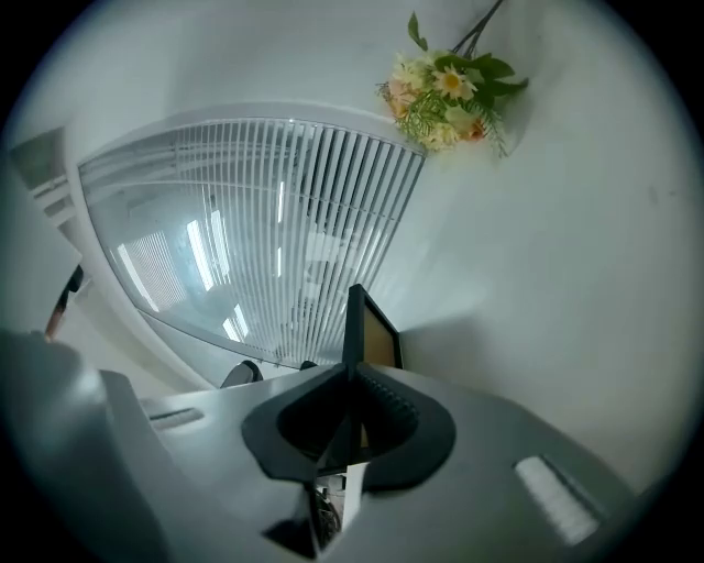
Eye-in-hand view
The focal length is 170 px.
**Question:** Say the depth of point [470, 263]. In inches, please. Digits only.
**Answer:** 5.0

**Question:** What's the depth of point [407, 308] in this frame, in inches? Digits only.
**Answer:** 8.9

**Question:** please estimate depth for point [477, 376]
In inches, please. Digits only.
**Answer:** 3.5

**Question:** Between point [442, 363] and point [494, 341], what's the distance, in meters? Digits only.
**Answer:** 0.056

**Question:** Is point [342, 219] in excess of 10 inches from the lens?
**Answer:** Yes.

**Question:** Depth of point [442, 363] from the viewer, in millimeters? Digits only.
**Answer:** 129

